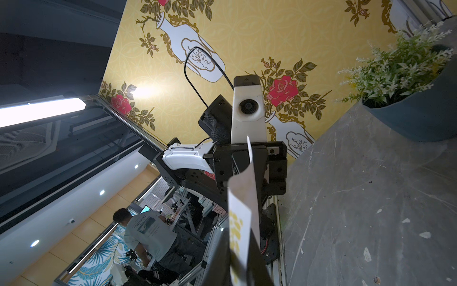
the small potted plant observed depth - 253 millimeters
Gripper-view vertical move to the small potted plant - up
